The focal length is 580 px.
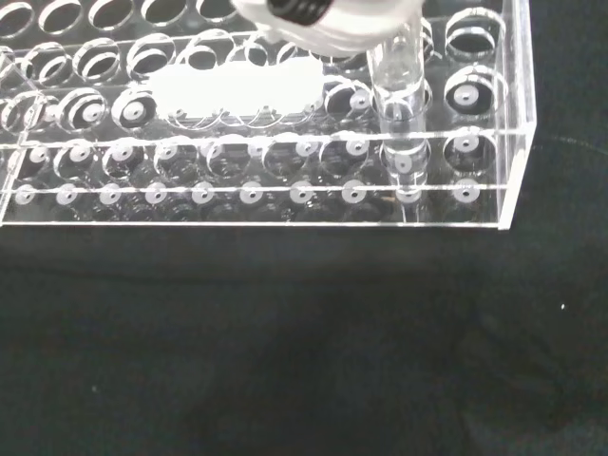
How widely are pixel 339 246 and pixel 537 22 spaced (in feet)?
0.477

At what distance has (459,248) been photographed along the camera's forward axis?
0.783 feet

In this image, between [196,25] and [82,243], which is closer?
[196,25]

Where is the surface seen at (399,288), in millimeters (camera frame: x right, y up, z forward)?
(38, -24, 236)

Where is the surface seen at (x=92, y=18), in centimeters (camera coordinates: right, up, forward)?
(-8.8, 8.7, 24.1)

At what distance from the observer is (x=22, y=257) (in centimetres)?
27.9

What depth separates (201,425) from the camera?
0.749 ft

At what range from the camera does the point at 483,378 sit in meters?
0.216

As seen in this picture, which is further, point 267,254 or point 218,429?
point 267,254

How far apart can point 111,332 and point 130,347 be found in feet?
0.040

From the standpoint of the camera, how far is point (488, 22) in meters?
0.210

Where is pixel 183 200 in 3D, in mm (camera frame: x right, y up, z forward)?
(-58, 13, 275)

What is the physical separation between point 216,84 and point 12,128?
3.95 inches

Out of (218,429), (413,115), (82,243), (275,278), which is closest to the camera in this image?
(413,115)

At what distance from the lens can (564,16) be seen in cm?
27.6

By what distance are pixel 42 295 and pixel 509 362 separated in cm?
20.4

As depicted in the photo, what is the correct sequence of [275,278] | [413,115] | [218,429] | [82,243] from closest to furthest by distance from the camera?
[413,115]
[218,429]
[275,278]
[82,243]

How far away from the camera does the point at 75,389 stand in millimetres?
245

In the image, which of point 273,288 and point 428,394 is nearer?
point 428,394

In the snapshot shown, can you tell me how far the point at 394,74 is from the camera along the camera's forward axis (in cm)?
18.9

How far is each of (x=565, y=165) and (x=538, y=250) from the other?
1.60 inches

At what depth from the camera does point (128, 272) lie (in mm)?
264

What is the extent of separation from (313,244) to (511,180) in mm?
87
